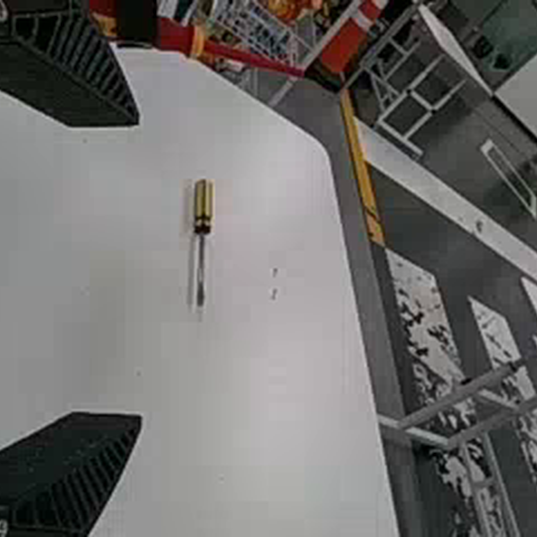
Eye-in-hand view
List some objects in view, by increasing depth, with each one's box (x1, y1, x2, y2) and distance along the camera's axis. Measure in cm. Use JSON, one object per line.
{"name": "yellow black screwdriver", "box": [195, 179, 213, 307], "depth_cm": 57.1}
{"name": "metal wire basket", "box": [206, 0, 318, 67], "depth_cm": 136.9}
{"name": "white metal frame table", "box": [347, 4, 492, 157], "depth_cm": 425.8}

